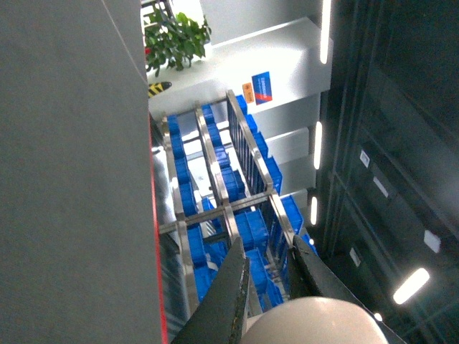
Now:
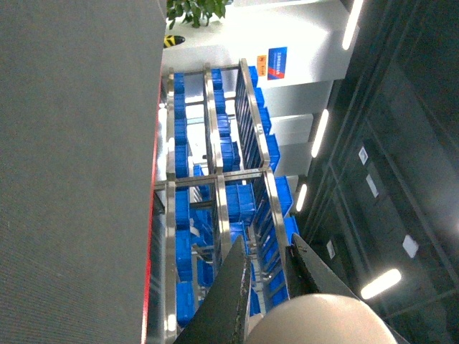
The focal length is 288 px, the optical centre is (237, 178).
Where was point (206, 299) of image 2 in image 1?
on the gripper
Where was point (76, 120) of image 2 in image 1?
[77, 214]
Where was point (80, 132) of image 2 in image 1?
[82, 223]
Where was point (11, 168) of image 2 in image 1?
[29, 277]
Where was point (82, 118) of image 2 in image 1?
[82, 209]
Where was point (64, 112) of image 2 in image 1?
[66, 212]
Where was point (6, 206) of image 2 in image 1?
[29, 311]
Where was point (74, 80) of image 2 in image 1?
[71, 180]
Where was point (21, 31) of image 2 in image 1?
[24, 162]
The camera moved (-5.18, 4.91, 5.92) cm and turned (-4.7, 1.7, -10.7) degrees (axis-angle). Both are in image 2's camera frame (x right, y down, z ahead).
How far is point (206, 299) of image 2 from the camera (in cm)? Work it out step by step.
In image 1: it moves with the camera, so can't triangulate
Estimated depth ≈ 7.1 cm
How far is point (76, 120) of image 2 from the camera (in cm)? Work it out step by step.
In image 1: (77, 214)
Lens distortion: small
Corrected for the turn = (77, 214) rotated by (4.7, -1.7, 10.7) degrees = (64, 159)
Disparity in y = 159 - 120 = 39 px
Pixels from centre = 159 - 178 = -19 px
Depth = (focal length × move down - pixels from centre × move ahead) / disparity = (288 × 4.91 - (-19) × 5.92) / 39 = (1414.08 - (-112.48)) / 39 = 1526.56 / 39 = 39.1 cm
